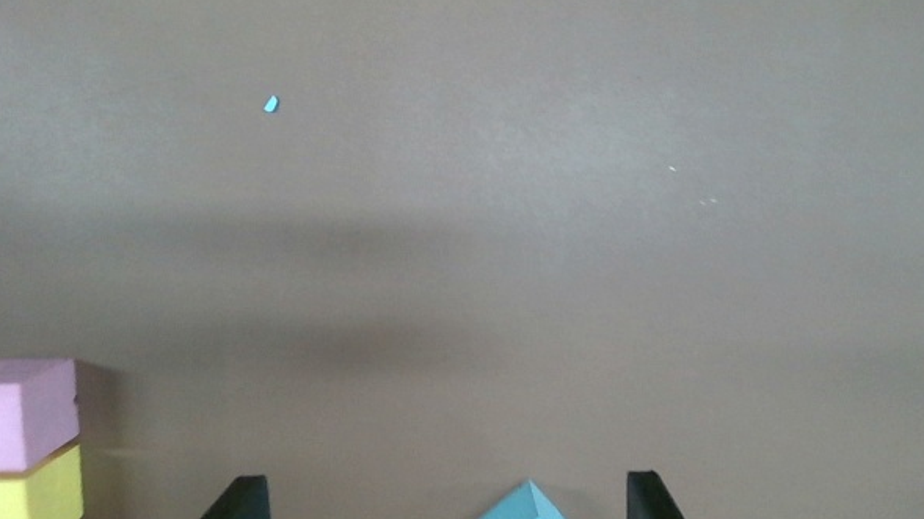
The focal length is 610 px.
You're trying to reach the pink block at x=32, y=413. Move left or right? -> left
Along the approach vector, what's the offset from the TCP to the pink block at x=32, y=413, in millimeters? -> approximately 250 mm
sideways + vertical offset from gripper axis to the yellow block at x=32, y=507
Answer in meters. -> left 0.307 m and down 0.143 m
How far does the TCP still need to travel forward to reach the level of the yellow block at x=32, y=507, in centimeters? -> approximately 24.5 cm
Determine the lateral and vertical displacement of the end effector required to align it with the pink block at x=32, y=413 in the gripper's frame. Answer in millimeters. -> left 305 mm and down 76 mm
